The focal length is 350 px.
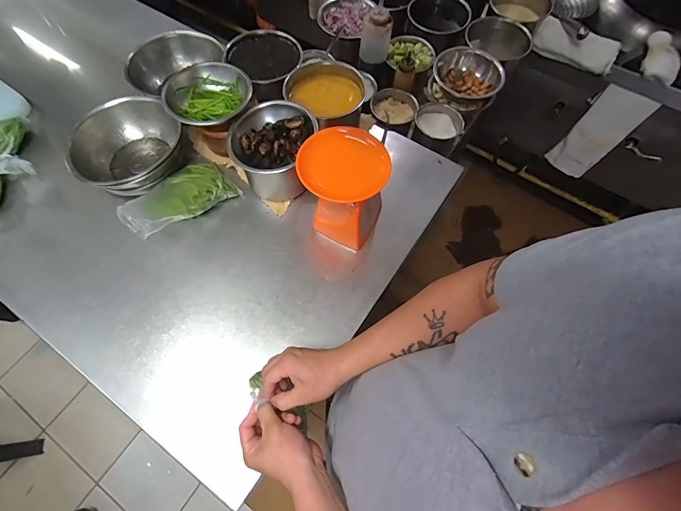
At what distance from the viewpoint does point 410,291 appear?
1.471 metres

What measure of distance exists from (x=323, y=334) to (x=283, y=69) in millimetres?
590

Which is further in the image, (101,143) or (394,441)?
(101,143)

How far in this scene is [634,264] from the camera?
23.3cm

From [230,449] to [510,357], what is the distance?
509mm

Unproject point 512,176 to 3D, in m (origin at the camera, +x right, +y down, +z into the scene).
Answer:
(0.824, -0.379, 1.715)

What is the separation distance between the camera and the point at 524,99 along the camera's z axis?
125.3 centimetres

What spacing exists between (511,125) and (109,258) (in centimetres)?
139.2

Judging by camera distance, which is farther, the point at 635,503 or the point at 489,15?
the point at 489,15

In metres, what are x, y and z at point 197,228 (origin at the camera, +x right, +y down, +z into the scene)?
(-0.302, -0.057, 0.736)

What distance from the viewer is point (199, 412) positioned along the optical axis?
1.941 feet

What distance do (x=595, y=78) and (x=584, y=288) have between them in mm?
1164

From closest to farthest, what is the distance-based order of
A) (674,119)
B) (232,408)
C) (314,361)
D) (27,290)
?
(314,361) → (232,408) → (27,290) → (674,119)

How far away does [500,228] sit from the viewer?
1676mm

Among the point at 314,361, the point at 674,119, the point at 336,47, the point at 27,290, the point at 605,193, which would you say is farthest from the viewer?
the point at 605,193

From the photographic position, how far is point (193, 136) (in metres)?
0.816

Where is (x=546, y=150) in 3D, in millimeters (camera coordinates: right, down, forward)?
(789, -404, 1374)

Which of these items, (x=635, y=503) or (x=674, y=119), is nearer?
(x=635, y=503)

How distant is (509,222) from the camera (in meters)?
1.689

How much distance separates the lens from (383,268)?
0.700 metres

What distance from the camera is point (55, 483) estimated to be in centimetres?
123.0

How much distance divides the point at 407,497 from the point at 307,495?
19.9 cm

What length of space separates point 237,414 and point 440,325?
387 mm
